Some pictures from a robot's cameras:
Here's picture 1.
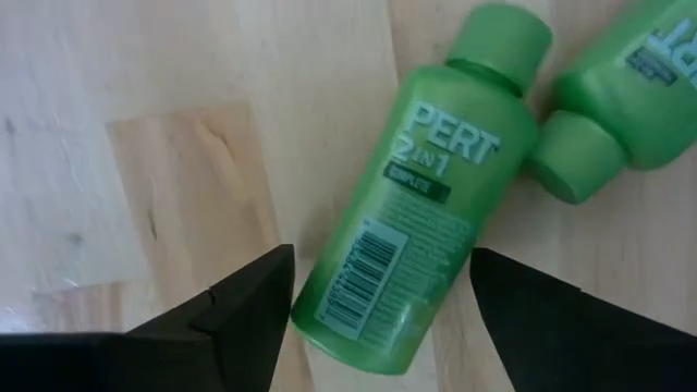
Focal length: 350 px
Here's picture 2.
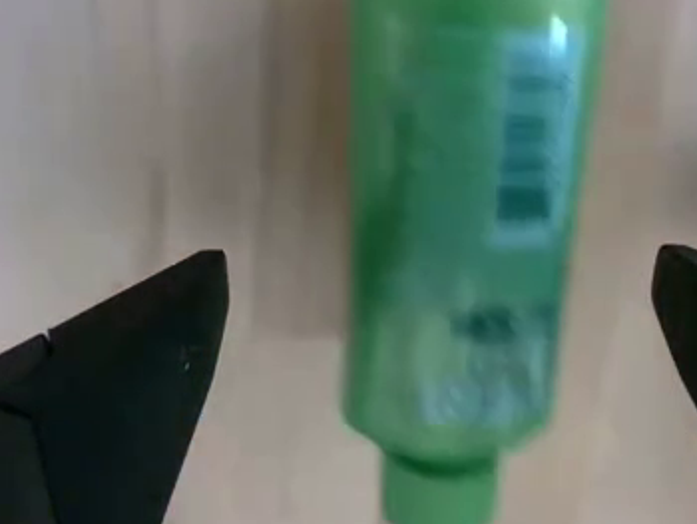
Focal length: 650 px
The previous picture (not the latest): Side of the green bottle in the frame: right.
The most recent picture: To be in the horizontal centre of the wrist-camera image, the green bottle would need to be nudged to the left.
